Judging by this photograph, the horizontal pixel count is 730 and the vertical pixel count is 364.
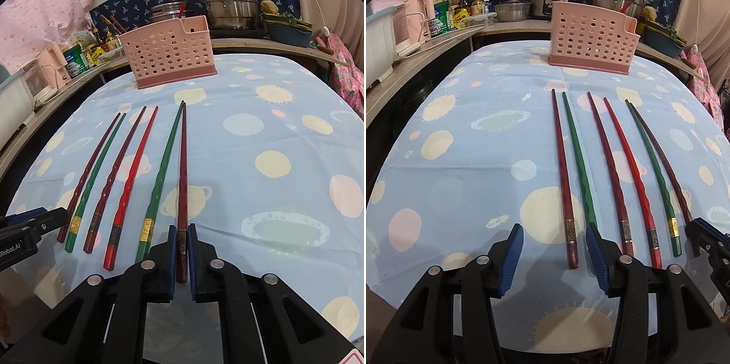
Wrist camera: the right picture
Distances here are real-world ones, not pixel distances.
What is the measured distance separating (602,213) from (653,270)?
79mm

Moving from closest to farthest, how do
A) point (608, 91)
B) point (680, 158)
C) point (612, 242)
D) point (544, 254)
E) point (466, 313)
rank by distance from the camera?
point (466, 313)
point (612, 242)
point (544, 254)
point (680, 158)
point (608, 91)

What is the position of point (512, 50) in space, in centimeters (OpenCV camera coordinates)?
(-9.8, -35.0, 35.5)

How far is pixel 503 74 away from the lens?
0.885 ft

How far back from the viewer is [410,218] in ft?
0.429

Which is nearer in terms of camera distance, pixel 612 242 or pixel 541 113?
pixel 612 242

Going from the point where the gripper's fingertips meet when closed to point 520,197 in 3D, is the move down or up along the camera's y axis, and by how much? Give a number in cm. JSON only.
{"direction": "up", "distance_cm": 2.1}

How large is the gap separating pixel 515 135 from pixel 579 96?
4.89 inches

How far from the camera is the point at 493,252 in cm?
8.5

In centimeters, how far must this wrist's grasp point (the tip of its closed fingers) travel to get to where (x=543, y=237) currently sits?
1.3

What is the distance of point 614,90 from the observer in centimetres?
25.4

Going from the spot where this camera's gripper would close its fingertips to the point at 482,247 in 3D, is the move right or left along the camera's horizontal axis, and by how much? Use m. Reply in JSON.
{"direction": "left", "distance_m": 0.058}

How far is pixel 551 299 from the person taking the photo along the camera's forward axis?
0.108 meters

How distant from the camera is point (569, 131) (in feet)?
0.637

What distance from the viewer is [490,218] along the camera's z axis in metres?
0.139

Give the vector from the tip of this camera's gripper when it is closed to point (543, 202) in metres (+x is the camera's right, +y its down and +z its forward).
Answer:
(-0.008, -0.016, 0.018)

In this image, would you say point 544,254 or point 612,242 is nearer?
point 612,242

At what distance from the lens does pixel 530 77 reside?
262 millimetres

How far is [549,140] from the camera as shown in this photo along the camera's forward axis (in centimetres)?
18.5

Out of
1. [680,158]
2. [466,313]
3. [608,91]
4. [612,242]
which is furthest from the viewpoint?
[608,91]

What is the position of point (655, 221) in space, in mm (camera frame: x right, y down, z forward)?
(104, 39, 141)

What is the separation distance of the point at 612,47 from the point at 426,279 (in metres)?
0.420

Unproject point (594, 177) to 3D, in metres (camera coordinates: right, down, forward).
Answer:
(0.045, -0.005, 0.164)

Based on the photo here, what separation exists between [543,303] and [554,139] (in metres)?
0.160

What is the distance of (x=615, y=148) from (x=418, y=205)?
225 millimetres

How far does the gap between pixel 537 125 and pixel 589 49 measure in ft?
0.768
